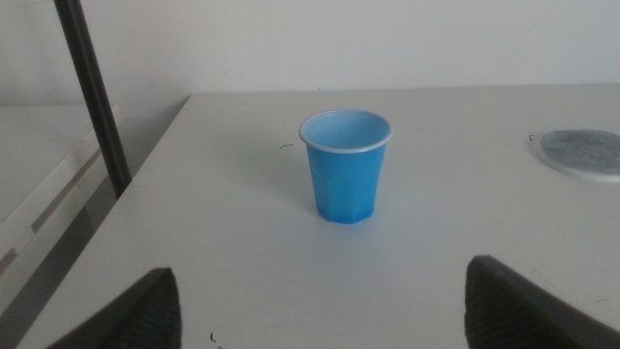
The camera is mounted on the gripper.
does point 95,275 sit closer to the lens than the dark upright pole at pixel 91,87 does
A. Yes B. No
A
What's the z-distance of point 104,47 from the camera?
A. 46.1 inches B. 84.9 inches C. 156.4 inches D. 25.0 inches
D
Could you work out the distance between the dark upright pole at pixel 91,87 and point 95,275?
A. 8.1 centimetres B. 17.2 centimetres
B
